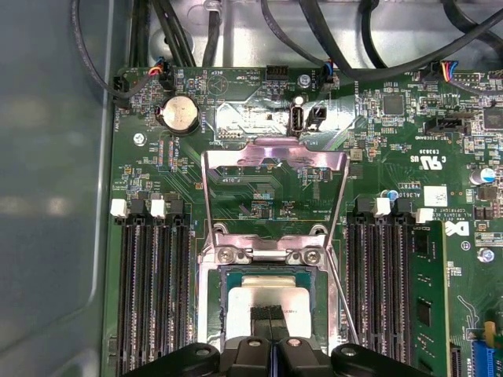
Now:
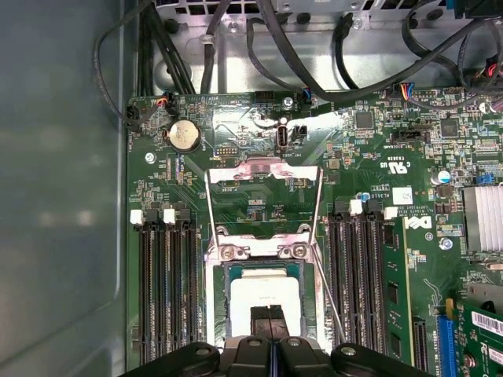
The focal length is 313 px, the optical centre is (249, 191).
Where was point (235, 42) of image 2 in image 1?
[245, 11]
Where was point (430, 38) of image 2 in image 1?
[472, 14]
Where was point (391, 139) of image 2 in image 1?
[424, 129]
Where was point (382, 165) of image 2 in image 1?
[412, 159]
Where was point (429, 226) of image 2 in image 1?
[466, 233]
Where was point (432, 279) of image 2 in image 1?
[468, 296]
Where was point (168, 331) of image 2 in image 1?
[152, 344]
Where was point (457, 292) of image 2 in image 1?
[498, 313]
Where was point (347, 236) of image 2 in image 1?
[369, 240]
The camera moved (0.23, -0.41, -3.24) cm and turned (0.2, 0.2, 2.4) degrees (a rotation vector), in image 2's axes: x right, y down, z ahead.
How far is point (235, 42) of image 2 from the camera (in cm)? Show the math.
Same point in image 1: (245, 11)
Lens distortion: small
Without the rotation = (245, 11) rotated by (-0.2, -0.2, -2.4) degrees = (236, 13)
Shift in y = 13 − 42 = -29 px
Pixels from centre = 13 − 191 = -178 px
Depth = (focal length × move down − pixels from centre × move ahead) / shift = (313 × (-0.41) − (-178) × (-3.24)) / (-29) = (-128.33 − 576.72) / (-29) = -705.05 / (-29) = 24.3 cm
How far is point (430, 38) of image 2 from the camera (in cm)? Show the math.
Same point in image 1: (472, 14)
Lens distortion: small
Without the rotation = (472, 14) rotated by (-0.2, -0.2, -2.4) degrees = (462, 7)
Shift in x = 462 − 430 = 32 px
Pixels from centre = 462 − 249 = 213 px
Depth = (focal length × move right − pixels from centre × move ahead) / shift = (313 × 0.23 − 213 × (-3.24)) / 32 = (71.99 − (-690.12)) / 32 = 762.11 / 32 = 23.8 cm
